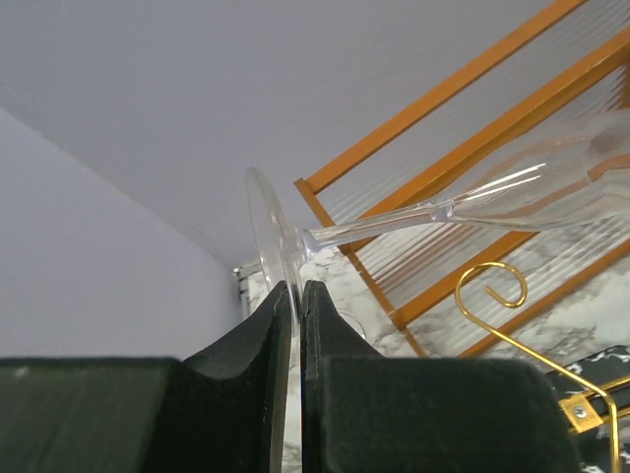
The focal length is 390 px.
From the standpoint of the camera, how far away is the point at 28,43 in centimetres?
41.9

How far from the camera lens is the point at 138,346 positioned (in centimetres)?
51.2

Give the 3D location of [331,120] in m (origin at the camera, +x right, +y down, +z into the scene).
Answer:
(0.019, -0.182, 0.579)

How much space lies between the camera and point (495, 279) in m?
0.583

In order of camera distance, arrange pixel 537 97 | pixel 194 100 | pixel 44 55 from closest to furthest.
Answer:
pixel 537 97 < pixel 44 55 < pixel 194 100

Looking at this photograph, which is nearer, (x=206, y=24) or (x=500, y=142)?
(x=500, y=142)

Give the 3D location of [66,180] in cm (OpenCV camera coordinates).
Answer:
(-33.7, -8.1, 51.0)

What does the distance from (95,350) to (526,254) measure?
1.974ft

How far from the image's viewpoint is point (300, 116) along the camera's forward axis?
0.566 meters

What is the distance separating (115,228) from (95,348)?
0.185 metres

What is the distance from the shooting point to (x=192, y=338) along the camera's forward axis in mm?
620

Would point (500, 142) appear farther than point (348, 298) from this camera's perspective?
No

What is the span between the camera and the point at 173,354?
0.567 m

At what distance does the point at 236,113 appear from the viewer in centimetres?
54.2

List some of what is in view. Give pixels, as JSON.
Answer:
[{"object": "stem", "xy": [394, 219]}]

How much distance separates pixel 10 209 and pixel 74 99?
0.513 feet

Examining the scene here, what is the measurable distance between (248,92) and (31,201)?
29.6 cm

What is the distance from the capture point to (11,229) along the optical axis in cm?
41.3
